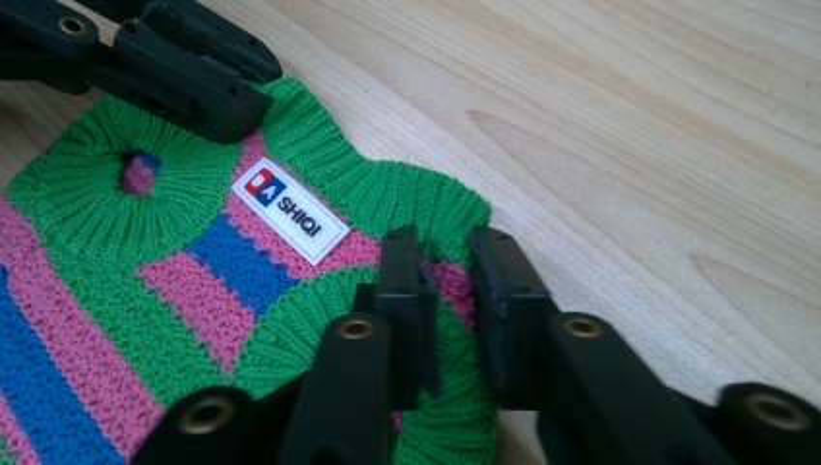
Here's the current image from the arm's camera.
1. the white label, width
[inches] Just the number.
0.5
